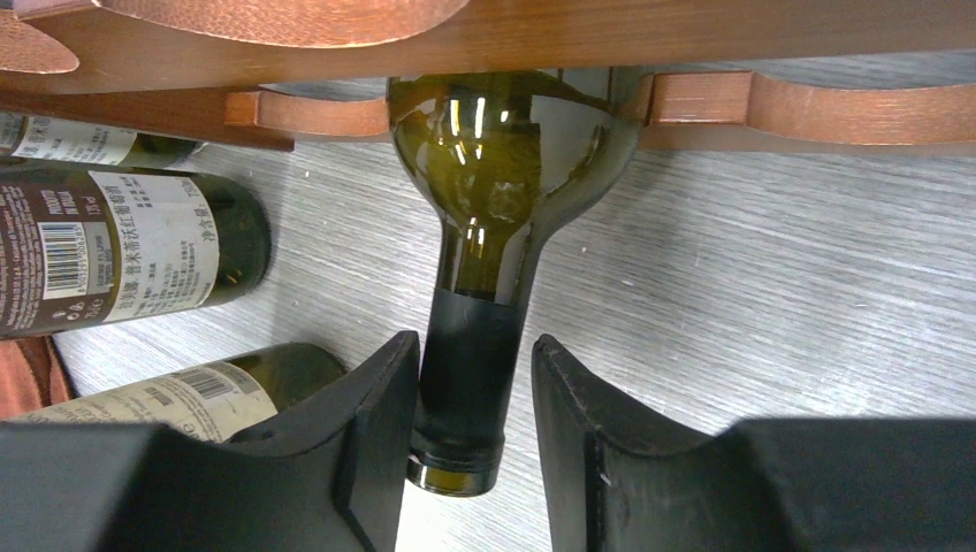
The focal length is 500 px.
(1) The labelled bottle at <221, 396>: nearer than 7 cm to the end effector's fingertips? (yes/no)
Solution: no
